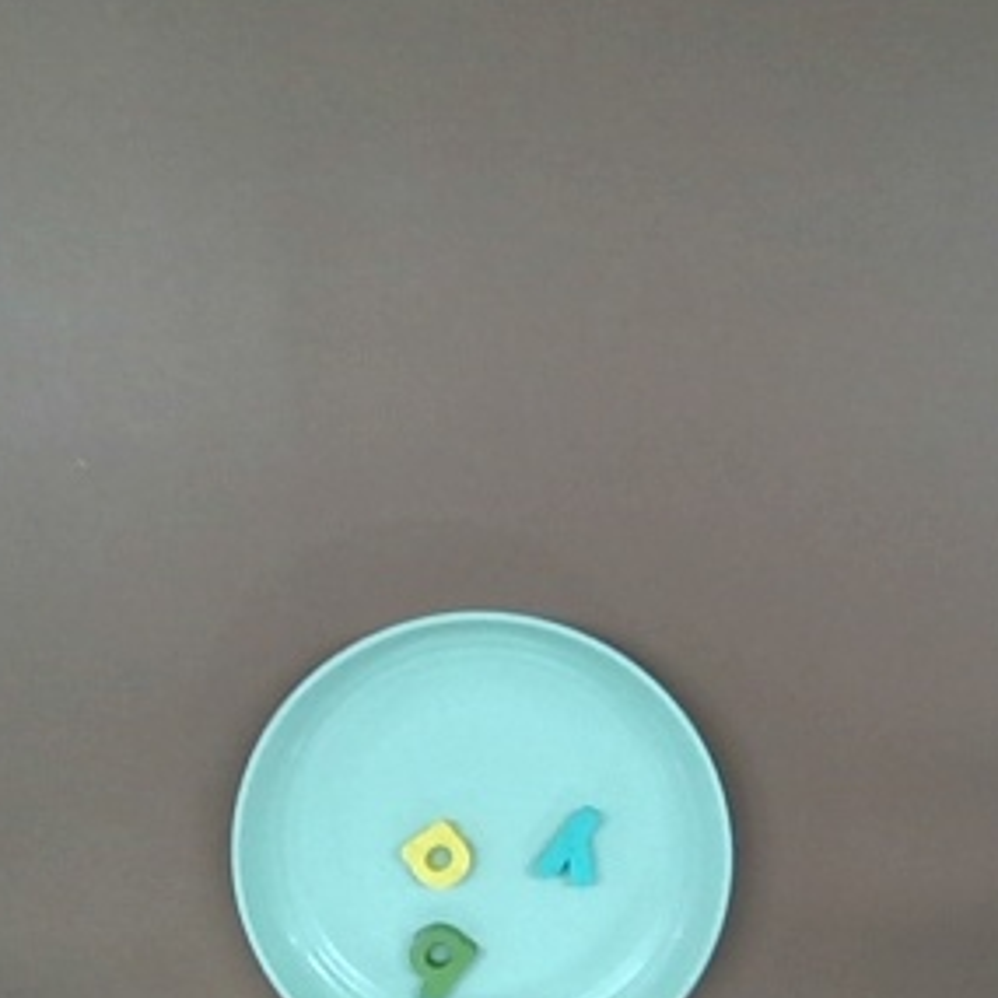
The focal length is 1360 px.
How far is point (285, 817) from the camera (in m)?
0.550
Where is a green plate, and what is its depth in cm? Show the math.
Pixel: (484, 723)
Edge pixels: (232, 854), (730, 854)
Apparent size = 730 - 232 = 498 px
Actual size ≈ 19.8 cm
Distance = focal length * actual size / apparent size = 1360 * 19.8 / 498 = 54.1 cm
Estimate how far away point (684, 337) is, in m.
0.528
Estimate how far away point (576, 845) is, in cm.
55.3
